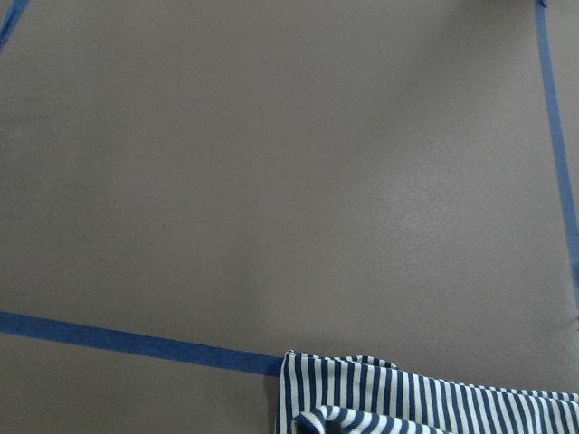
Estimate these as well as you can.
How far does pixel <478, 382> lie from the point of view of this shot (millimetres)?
232 millimetres from the camera.

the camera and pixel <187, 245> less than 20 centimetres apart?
No.

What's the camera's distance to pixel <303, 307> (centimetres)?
Approximately 23.5 centimetres.

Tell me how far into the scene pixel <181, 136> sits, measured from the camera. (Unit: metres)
0.266 metres.

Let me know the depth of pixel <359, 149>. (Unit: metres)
About 0.282 metres from the camera.

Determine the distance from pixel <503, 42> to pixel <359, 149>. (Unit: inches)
Around 6.9 inches, point to point.

